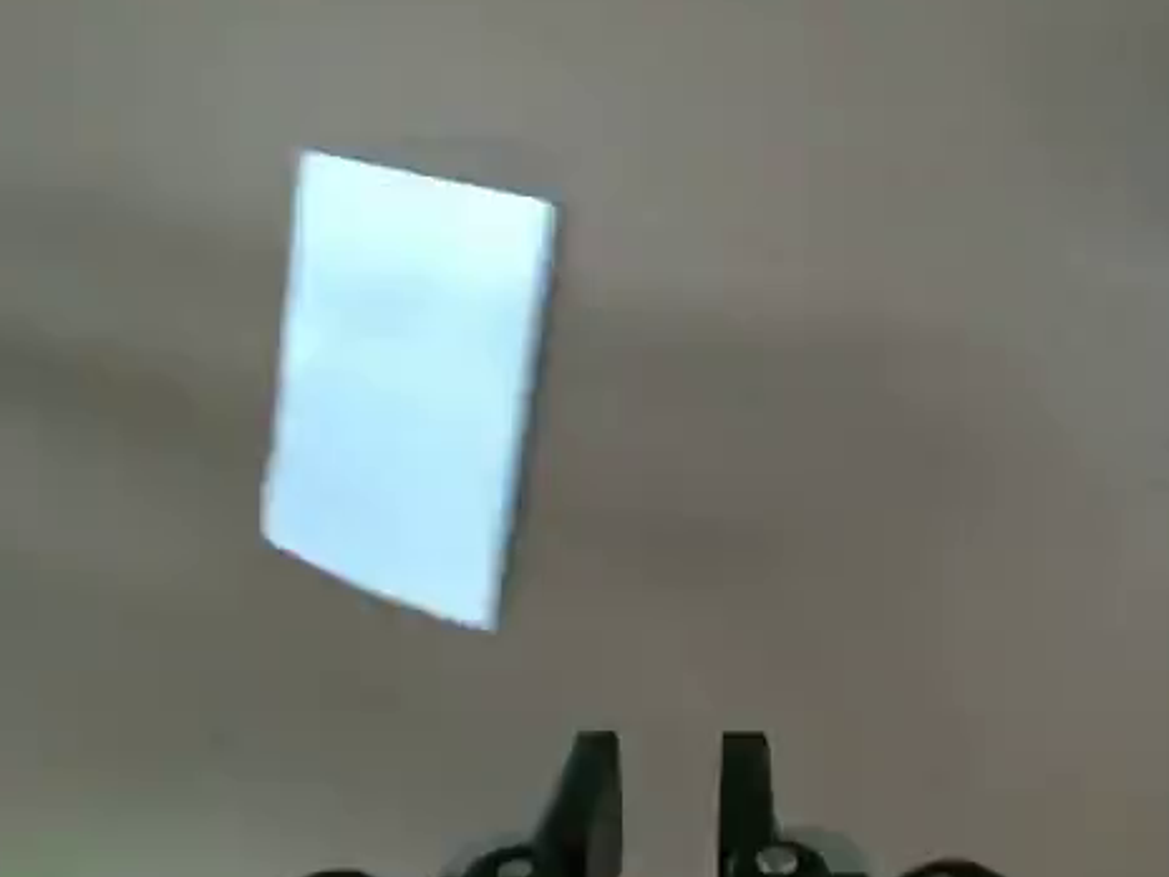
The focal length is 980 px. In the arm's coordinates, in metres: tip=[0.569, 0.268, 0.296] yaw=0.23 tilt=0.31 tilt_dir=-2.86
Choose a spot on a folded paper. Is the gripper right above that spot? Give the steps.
Folded paper: at (409, 386)
Spot straight below the gripper: (909, 474)
Error right in the image ≈ -0.254 m
Error up in the image ≈ 0.034 m
Image right, in the arm's axes = (cos(yaw), sin(yaw)) = (cos(0.23), sin(0.23)) = (0.974, 0.228)
Image up, in the arm's axes = (-sin(yaw), cos(yaw)) = (-0.228, 0.974)
Move = error right * image right + error up * image up = -0.254 * (0.974, 0.228) + 0.034 * (-0.228, 0.974) = (-0.255, -0.025) m
Target = tip + move = (0.569, 0.268) + (-0.255, -0.025) = (0.314, 0.243) m
Distance to move = sqrt((-0.255)^2 + (-0.025)^2) = 0.256 m
Lined up (within 0.02 m)? 0.256 >= 0.02, so no
